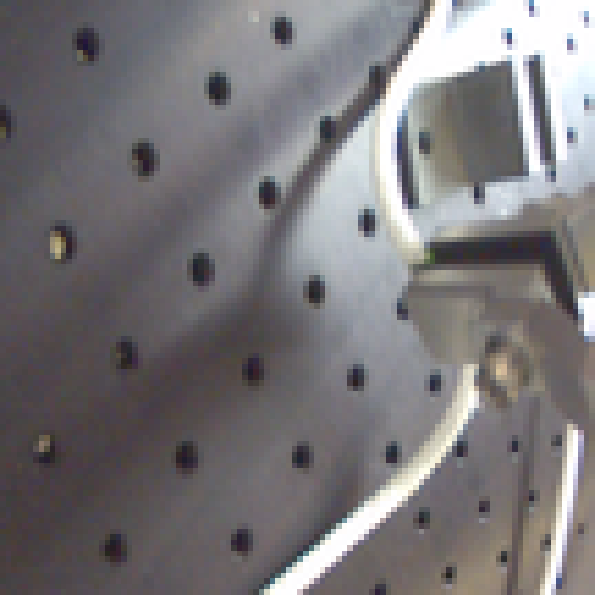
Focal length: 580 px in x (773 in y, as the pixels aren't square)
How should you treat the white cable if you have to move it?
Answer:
Hold it gently and avoid pulling hard or bending it sharply.
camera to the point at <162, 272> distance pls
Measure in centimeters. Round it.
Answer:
Approximately 14 cm
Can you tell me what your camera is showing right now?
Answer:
I see a blurry close-up of a dark metal surface dotted with rows of holes, with white cables running past a grey metal bracket on the right.
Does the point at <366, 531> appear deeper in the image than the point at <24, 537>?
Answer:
Yes
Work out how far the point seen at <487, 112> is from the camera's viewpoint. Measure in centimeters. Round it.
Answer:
Approximately 18 cm
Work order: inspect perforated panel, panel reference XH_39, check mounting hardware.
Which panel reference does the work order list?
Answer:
XH_39
